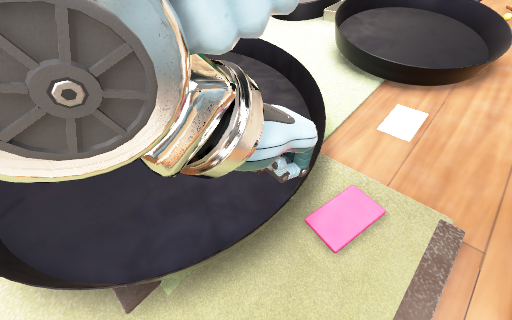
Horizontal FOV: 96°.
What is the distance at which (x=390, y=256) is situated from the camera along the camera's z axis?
11.45 inches

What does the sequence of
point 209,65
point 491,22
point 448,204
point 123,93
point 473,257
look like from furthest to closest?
point 491,22 > point 448,204 > point 473,257 > point 209,65 > point 123,93

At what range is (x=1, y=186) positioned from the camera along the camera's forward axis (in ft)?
1.255

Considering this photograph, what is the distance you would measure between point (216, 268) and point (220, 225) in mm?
56

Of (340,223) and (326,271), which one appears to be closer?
(326,271)

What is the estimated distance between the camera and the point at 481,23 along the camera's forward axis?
2.016ft

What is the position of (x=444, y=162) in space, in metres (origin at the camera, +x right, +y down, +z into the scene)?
(0.312, 0.004, 0.385)

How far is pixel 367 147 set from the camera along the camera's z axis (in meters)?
0.425

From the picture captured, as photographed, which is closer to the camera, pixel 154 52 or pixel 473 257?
pixel 154 52

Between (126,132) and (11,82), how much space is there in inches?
0.99

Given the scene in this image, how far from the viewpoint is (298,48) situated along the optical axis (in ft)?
2.379

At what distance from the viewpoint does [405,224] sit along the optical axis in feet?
1.037

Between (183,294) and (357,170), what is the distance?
318 mm

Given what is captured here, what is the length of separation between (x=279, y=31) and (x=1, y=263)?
0.900m

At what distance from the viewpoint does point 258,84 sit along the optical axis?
1.777ft

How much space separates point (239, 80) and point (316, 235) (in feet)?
0.873

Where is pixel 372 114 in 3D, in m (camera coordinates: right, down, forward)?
(0.244, -0.095, 0.486)

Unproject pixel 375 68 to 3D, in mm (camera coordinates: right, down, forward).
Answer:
(278, -213, 541)

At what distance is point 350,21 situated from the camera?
0.699 meters

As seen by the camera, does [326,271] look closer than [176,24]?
No

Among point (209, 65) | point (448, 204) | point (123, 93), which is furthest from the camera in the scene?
point (448, 204)

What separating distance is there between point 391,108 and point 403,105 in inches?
1.10

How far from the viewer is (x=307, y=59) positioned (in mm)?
669
